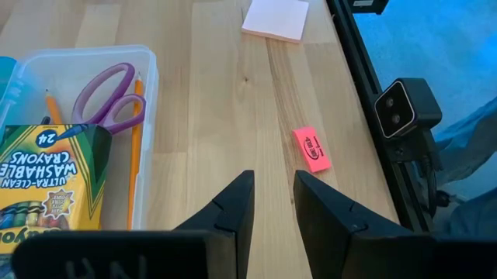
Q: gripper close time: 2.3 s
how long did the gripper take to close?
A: 2.3 s
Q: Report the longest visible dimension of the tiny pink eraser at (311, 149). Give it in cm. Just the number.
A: 4.8
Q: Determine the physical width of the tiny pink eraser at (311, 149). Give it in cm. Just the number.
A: 2.0
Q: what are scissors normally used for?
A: They're used for cutting things like paper.
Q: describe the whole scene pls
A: A light wood table fills most of the view, with a clear plastic bin on the left holding a crayon box, purple-handled scissors and an orange pencil. A small pink eraser sits on the open tabletop and a pale pad of paper lies near the top edge. Black gripper fingers reach in from the bottom, and past the table's right side there's a black frame with a small dark device on it and a blue area beyond.
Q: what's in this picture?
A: A gripper's black fingers over a wooden tabletop with a pink eraser, a pad of pale paper, and a clear bin of school supplies.
